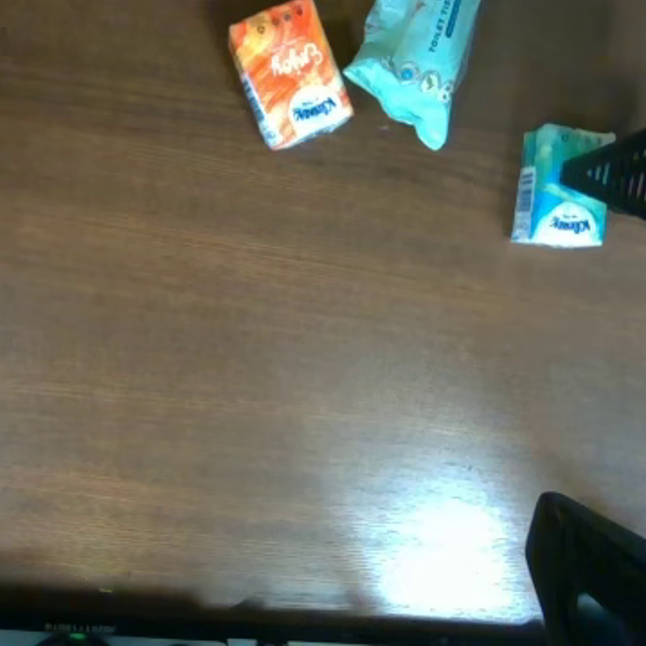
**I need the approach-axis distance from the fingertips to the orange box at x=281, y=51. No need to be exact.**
31 cm.

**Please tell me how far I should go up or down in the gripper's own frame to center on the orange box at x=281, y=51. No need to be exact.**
7 cm up.

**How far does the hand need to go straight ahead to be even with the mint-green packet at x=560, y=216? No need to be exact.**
30 cm.

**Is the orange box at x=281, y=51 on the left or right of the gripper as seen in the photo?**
Right.

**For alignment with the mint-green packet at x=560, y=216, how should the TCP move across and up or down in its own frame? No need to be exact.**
21 cm to the right, then 3 cm down.

